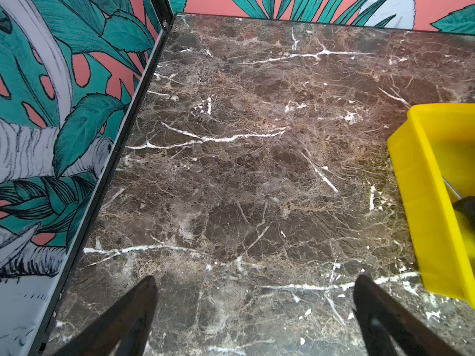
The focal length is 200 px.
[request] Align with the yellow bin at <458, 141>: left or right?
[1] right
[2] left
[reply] 1
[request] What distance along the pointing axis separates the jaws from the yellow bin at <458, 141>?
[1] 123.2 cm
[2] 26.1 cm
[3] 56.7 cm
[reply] 2
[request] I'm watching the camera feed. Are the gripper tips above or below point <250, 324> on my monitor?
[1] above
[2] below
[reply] 1
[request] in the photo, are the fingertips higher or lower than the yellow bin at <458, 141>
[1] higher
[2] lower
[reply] 2
